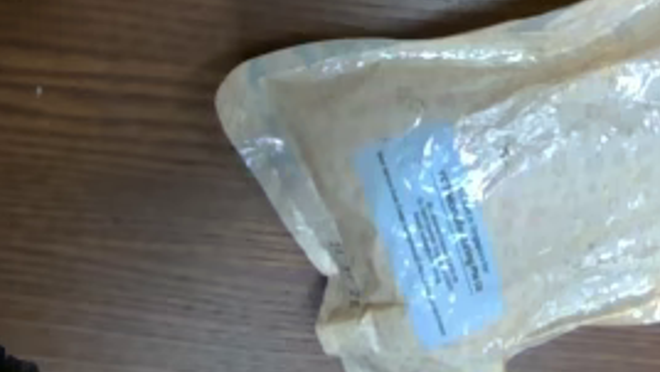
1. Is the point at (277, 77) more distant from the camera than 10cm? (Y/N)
Y
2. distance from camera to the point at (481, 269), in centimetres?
26.6cm from the camera.
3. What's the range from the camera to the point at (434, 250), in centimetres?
Its depth is about 26.2cm.
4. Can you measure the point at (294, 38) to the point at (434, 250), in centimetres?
They're about 8.7cm apart.
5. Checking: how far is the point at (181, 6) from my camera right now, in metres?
It's about 0.274m away.
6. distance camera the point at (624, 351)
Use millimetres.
The depth is 322mm.
